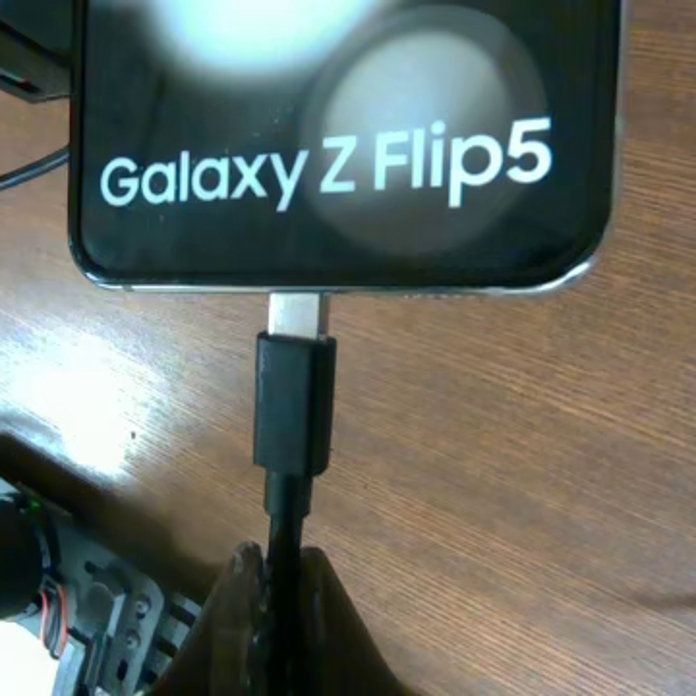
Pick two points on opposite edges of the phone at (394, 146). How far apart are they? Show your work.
True span ≈ 6.9 cm
Opposite edges: (72, 146), (617, 146)
Span in the image = 617 - 72 = 545 px
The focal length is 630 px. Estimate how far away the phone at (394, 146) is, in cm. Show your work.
Distance from the camera = focal length * true span / span in the image = 630 * 6.9 / 545 = 8.0 cm
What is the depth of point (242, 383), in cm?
33.0
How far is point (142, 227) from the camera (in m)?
0.085
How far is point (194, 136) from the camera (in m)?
0.081
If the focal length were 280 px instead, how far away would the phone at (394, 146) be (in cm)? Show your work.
Distance from the camera = focal length * true span / span in the image = 280 * 6.9 / 545 = 3.5 cm
